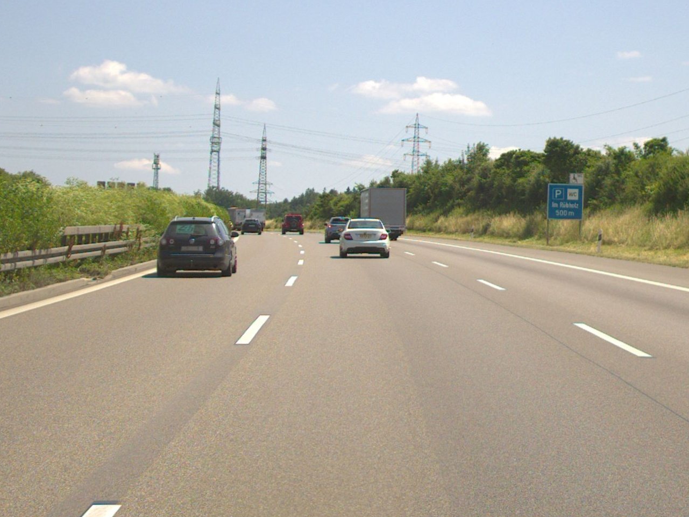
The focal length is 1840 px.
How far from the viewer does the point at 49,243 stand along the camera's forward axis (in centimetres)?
3567

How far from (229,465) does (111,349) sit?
31.0ft

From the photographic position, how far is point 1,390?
15.5 metres

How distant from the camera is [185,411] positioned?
1385 cm

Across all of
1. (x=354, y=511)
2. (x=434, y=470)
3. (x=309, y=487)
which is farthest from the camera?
(x=434, y=470)

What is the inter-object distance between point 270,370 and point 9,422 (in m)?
4.91

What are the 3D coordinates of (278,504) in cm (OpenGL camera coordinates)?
(-34, -127, -957)

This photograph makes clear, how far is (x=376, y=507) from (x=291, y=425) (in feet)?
11.4

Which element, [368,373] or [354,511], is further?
[368,373]

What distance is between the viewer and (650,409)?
47.1 ft

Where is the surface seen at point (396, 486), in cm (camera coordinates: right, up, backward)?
(28, -125, -1016)

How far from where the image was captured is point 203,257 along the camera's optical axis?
42366 millimetres

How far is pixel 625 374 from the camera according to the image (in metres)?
17.4

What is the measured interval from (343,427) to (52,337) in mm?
9387

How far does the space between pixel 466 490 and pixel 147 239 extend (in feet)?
136

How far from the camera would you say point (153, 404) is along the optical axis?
14.4m

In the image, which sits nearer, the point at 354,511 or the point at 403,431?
the point at 354,511

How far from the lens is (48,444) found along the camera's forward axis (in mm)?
11970

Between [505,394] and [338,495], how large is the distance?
5.50m

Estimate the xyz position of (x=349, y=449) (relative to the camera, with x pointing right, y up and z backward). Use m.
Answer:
(0.03, -1.23, -11.96)

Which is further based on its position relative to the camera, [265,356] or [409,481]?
[265,356]

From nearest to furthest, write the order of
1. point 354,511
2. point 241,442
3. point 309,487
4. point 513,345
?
point 354,511
point 309,487
point 241,442
point 513,345

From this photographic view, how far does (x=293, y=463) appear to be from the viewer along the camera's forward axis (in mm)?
11164
